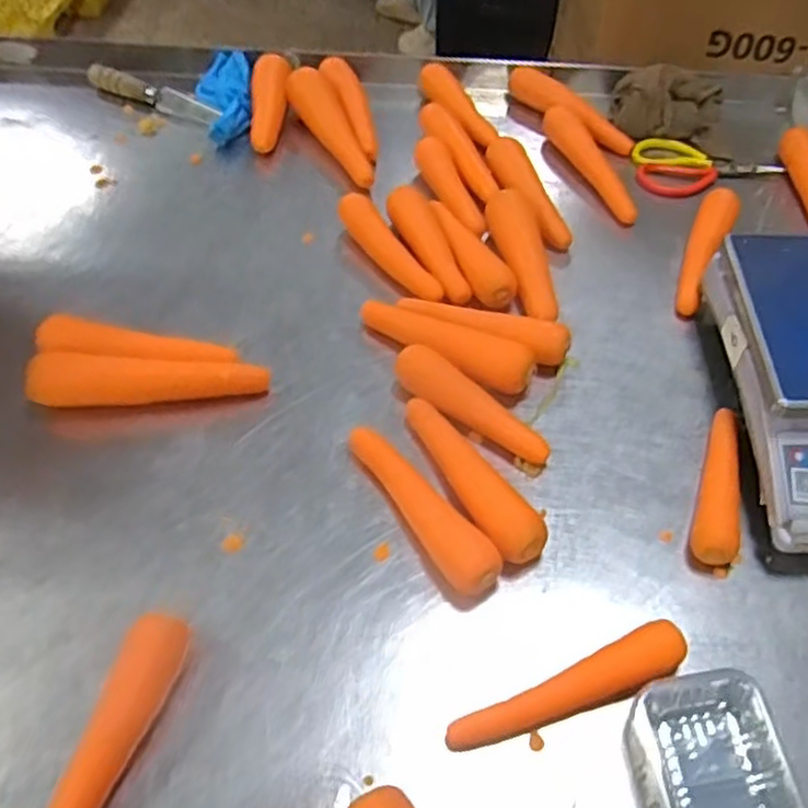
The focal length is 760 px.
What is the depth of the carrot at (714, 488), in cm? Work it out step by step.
Edges: (730, 410), (711, 569)
Real size: about 14.1 cm
Size in the image = sqrt((730 - 711)^2 + (569 - 410)^2) = 160 px
Distance = focal length * real size / size in the image = 760 * 14.1 / 160 = 67.0 cm
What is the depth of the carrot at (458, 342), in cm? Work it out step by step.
Edges: (360, 312), (531, 377)
Real size: about 17.4 cm
Size in the image = sqrt((531 - 360)^2 + (377 - 312)^2) = 183 px
Distance = focal length * real size / size in the image = 760 * 17.4 / 183 = 72.3 cm
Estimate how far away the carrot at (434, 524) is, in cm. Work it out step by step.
Edges: (362, 426), (487, 594)
Real size: about 17.2 cm
Size in the image = sqrt((487 - 362)^2 + (594 - 426)^2) = 209 px
Distance = focal length * real size / size in the image = 760 * 17.2 / 209 = 62.5 cm
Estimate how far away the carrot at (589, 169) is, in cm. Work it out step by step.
Edges: (548, 111), (637, 218)
Real size: about 17.0 cm
Size in the image = sqrt((637 - 548)^2 + (218 - 111)^2) = 139 px
Distance = focal length * real size / size in the image = 760 * 17.0 / 139 = 92.9 cm
